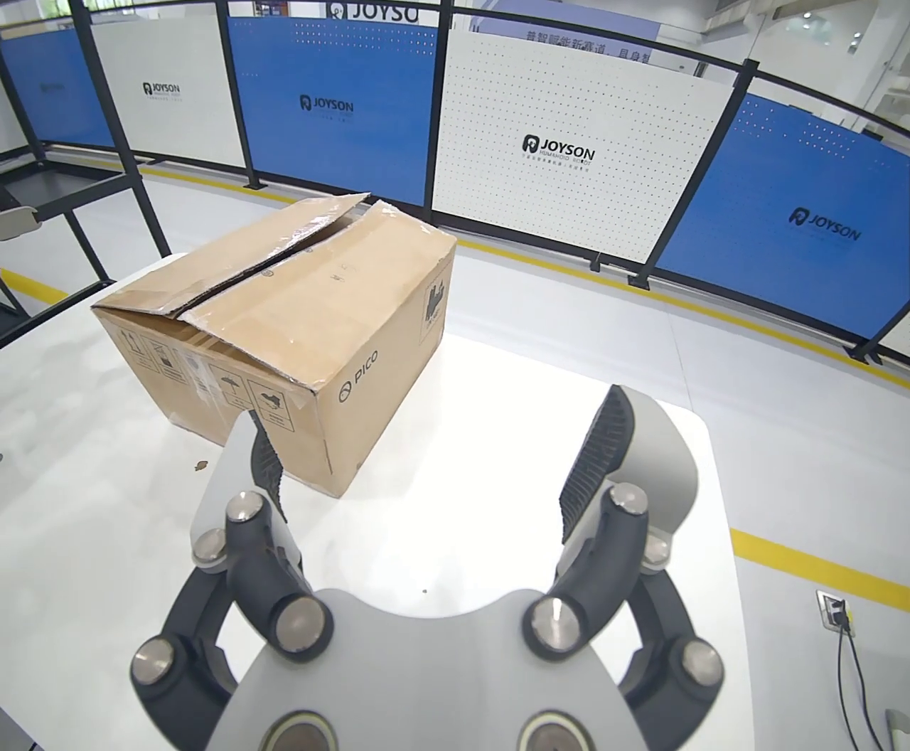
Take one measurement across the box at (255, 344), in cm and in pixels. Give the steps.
True size ≈ 31.4 cm
Edges: (209, 438), (329, 197)
Size in pixels = sqrt((329 - 209)^2 + (438 - 197)^2) = 269 px
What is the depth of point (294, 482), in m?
0.365
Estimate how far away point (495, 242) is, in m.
2.390
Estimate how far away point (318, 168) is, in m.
2.439
